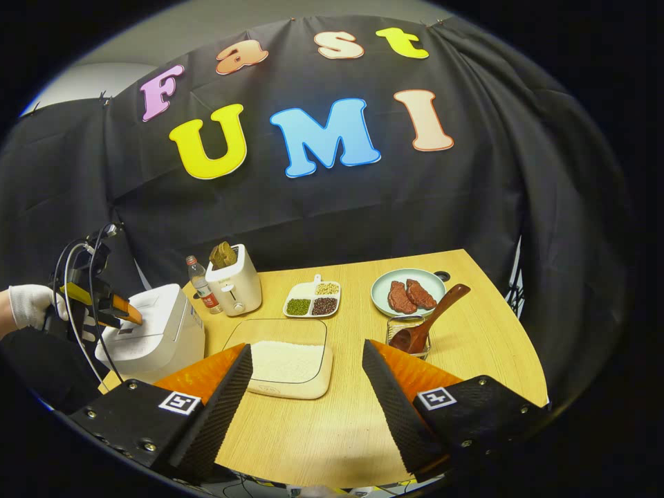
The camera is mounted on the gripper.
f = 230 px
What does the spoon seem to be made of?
Dark brown wood
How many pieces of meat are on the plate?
Two
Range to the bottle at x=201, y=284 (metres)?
0.555 m
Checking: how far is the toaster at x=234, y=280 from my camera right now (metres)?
0.537 m
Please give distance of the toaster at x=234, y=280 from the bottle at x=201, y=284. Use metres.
0.122 m
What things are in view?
A table with a toaster, a bottle, a sectioned dish, a cutting board, a plate of meat, a wooden spoon and a white container, with colorful letters on a black curtain behind.
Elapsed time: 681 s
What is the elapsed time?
681 seconds
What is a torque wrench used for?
It tightens bolts or nuts to a set amount of turning force.
